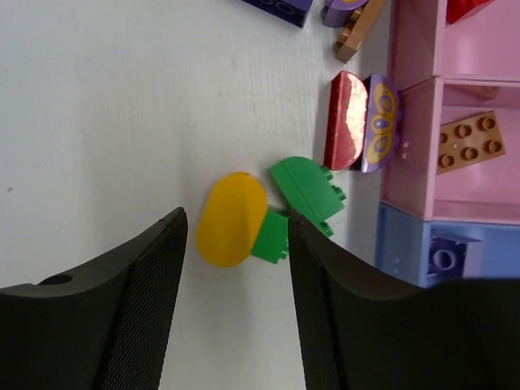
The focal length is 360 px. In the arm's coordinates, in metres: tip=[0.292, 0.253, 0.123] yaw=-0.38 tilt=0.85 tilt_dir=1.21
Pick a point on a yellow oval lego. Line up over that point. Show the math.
Yellow oval lego: pixel (230, 219)
Spot straight below the gripper: (243, 198)
Error right in the picture ≈ -0.008 m
Error up in the picture ≈ -0.014 m
Picture right, in the arm's axes = (cos(yaw), sin(yaw)) = (cos(-0.38), sin(-0.38)) = (0.929, -0.371)
Picture up, in the arm's axes = (-sin(yaw), cos(yaw)) = (0.371, 0.929)
Move = error right · picture right + error up · picture up = -0.008 · (0.929, -0.371) + (-0.014) · (0.371, 0.929) = (-0.013, -0.010) m
Target = tip + move = (0.292, 0.253) + (-0.013, -0.010) = (0.279, 0.243) m
Length of the move = √((-0.013)² + (-0.010)²) = 0.016 m
Lined up to begin with (within 0.02 m)? 0.016 < 0.02, so yes
